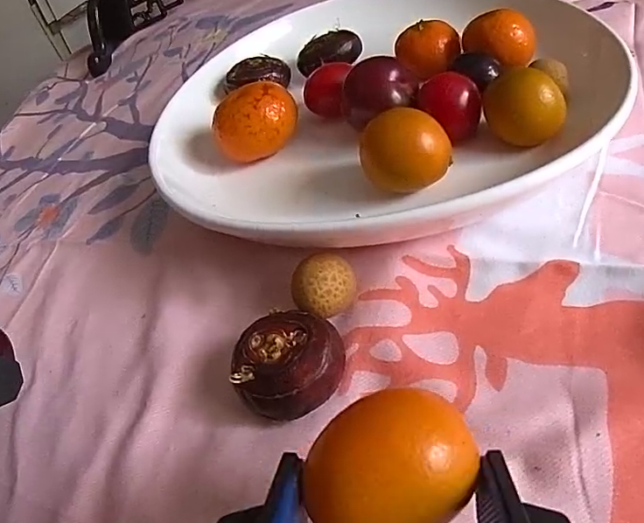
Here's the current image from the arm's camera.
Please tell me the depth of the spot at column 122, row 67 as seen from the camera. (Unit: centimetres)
It's 52.6 cm away.
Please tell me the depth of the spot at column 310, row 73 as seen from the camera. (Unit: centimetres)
It's 32.3 cm away.
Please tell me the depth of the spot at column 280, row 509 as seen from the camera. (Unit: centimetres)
It's 9.2 cm away.
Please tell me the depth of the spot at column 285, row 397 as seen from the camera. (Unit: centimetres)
It's 17.0 cm away.
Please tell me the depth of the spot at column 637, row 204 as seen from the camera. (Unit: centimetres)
It's 19.8 cm away.
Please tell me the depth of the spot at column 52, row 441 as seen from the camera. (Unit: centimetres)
It's 20.8 cm away.
